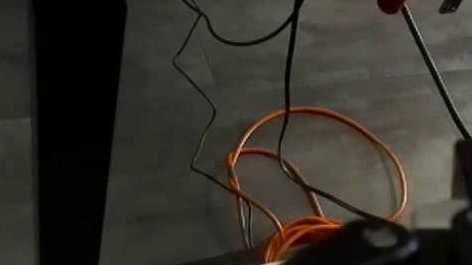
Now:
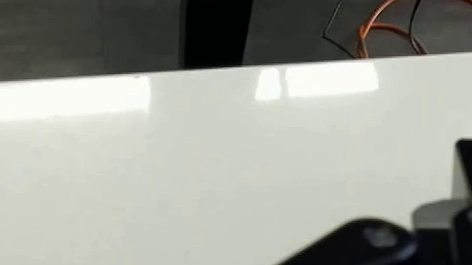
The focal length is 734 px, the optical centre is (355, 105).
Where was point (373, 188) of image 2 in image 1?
out of view
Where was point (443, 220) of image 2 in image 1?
on the gripper
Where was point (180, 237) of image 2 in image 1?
out of view
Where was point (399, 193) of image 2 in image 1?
out of view
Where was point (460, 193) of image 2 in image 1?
on the gripper
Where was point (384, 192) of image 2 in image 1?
out of view
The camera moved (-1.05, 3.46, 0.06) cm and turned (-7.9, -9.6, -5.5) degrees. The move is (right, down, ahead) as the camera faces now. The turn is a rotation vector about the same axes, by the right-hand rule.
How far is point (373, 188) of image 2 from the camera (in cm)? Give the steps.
In image 1: out of view, so can't triangulate
Estimated depth ≈ 22.5 cm
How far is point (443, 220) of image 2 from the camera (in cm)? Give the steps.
In image 1: it moves with the camera, so can't triangulate
Estimated depth ≈ 14.0 cm
